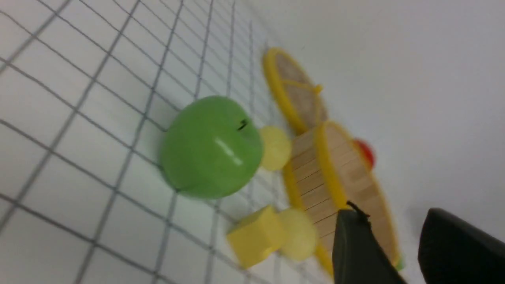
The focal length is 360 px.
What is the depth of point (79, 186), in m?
0.208
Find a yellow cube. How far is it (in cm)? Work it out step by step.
Location: (257, 237)
Edges: (233, 249), (281, 224)
Size in pixels = sqrt((281 - 233)**2 + (249 - 224)**2) = 54 px
True size ~ 4.6 cm
Distance = focal length * true size / size in pixels = 360 * 4.6 / 54 = 30.7 cm
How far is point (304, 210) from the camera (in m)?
0.437
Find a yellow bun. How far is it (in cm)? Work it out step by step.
Location: (276, 140)
Edges: (275, 127), (276, 170)
Size in pixels = sqrt((276 - 275)**2 + (170 - 127)**2) = 43 px
True size ~ 5.1 cm
Distance = focal length * true size / size in pixels = 360 * 5.1 / 43 = 42.7 cm
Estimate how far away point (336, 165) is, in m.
0.598
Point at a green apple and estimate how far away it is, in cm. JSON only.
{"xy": [213, 144], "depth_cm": 25.1}
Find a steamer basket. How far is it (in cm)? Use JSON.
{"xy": [328, 176], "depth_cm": 43.1}
